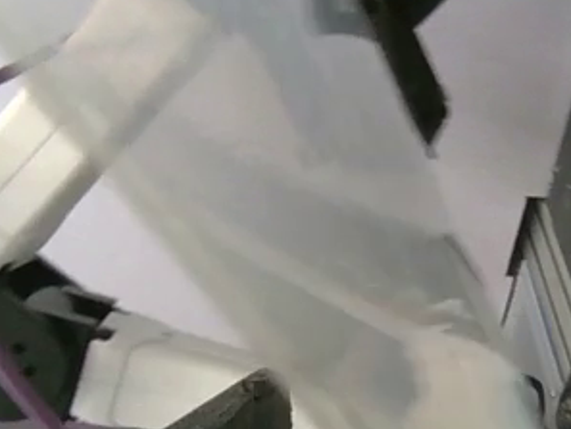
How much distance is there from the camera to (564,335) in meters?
0.64

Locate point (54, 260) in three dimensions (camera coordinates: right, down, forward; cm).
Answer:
(-20.3, 4.5, 82.8)

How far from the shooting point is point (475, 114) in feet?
2.36

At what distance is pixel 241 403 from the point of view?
12.4 centimetres

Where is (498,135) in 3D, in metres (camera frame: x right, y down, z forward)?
(0.189, -0.071, 0.728)

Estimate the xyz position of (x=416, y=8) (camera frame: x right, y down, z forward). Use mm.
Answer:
(74, -113, 467)

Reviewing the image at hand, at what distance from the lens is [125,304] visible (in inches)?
33.44

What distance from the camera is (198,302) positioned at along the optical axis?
0.84 metres

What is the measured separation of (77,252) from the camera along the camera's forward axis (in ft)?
2.70

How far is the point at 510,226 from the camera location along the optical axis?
780 mm

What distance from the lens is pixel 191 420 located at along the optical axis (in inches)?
4.60

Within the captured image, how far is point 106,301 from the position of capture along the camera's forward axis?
0.54 metres
